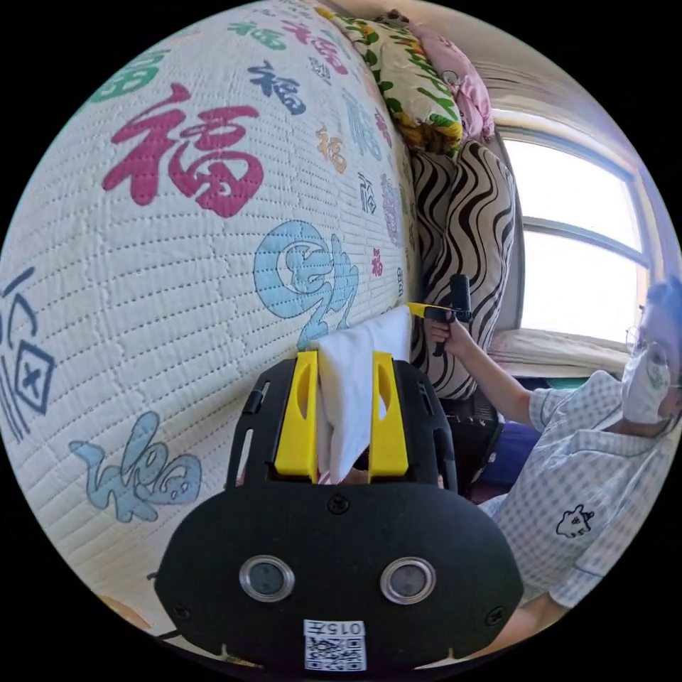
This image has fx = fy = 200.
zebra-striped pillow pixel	[469, 212]
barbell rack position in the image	Not found
